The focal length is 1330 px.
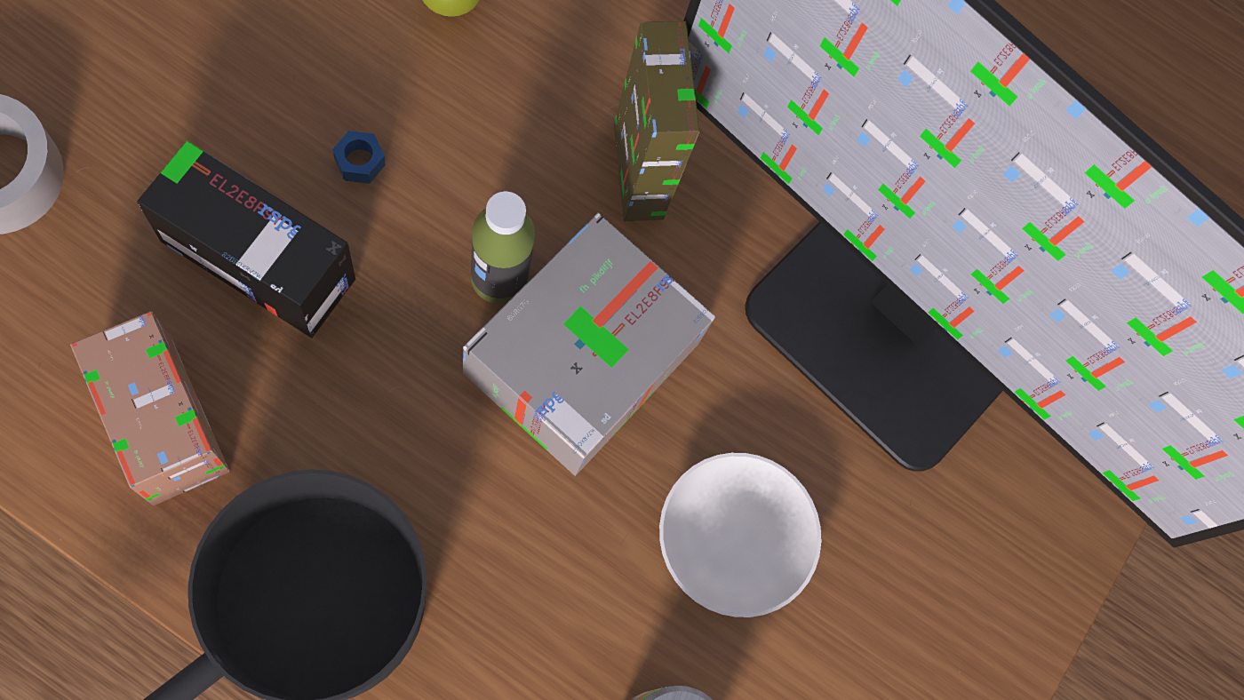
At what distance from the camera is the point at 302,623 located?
104.3 cm

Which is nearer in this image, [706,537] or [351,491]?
[351,491]

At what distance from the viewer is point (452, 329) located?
3.705ft

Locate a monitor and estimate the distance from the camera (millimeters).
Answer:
[986, 244], 954 millimeters

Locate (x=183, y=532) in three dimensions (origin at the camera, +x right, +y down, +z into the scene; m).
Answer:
(-0.349, 0.145, 1.055)

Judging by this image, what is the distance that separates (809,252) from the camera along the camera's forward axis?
117.8cm

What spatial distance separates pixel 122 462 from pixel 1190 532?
2.683 ft

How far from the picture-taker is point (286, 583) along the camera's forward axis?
1.050m

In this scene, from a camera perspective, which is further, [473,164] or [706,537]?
[473,164]

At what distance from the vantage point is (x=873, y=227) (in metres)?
1.054

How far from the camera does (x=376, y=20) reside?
120.1 cm

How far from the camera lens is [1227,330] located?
2.710ft

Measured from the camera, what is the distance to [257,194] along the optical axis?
3.434ft

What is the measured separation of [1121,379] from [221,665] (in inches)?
26.58

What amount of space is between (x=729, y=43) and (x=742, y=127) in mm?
97

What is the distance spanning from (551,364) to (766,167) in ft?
0.825

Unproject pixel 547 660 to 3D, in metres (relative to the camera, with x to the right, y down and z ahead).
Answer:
(-0.059, 0.249, 1.062)

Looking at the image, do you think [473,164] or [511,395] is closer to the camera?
[511,395]
